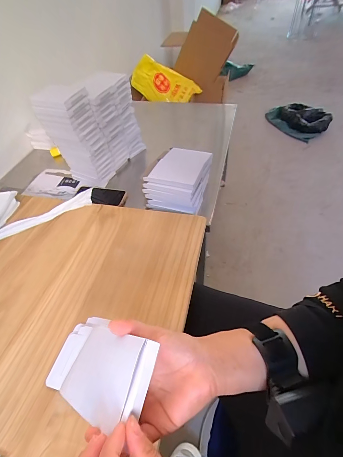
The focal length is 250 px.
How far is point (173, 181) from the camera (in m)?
0.637
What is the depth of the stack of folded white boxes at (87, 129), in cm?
80.5
